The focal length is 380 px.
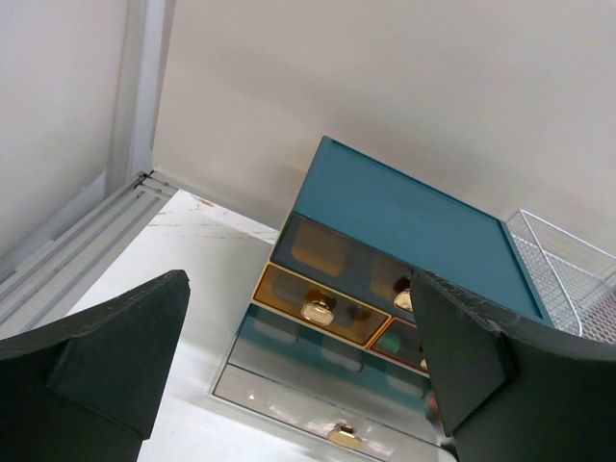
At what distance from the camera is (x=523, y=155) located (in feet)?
2.04

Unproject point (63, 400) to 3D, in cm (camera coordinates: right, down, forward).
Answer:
(-5.0, 3.3, 7.5)

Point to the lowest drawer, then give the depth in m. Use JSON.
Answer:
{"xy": [318, 399], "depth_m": 0.497}

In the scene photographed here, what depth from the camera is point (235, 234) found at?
68.3 cm

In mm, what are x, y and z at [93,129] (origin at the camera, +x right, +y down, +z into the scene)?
(-376, -185, 646)

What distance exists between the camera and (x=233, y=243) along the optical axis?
664mm

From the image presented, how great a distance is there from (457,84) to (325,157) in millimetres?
251

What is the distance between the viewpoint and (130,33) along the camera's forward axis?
0.61 metres

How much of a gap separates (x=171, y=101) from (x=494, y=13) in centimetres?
53.0

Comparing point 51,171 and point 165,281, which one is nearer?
point 165,281

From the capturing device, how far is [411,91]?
0.59 metres

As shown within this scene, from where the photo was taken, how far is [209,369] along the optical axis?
47.5 cm

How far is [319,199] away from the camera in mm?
425

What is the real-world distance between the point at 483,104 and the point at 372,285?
369mm

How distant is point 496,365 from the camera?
7.9 centimetres

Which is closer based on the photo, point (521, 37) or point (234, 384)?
point (234, 384)

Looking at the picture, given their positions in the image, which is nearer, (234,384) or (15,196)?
(234,384)

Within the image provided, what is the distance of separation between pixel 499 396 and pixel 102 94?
723 millimetres
